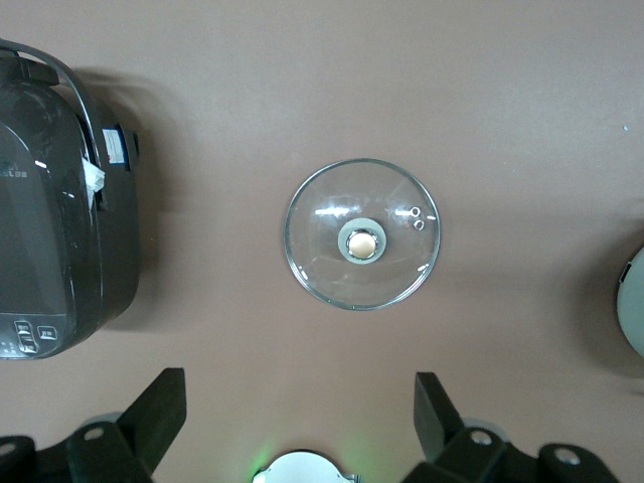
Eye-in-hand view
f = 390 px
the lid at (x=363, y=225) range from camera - 56.8 cm.
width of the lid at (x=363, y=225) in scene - 24.0 cm.
